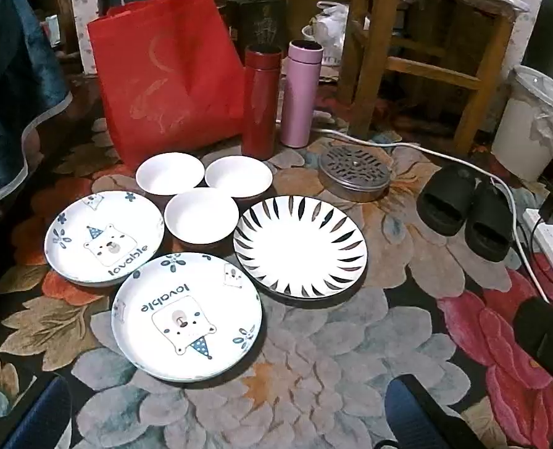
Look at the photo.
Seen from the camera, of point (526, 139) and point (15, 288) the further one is point (526, 139).
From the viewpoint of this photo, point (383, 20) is 64 centimeters away.
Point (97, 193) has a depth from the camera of 63 centimeters.
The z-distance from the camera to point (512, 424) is 41 centimeters.
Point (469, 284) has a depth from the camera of 58 centimeters.
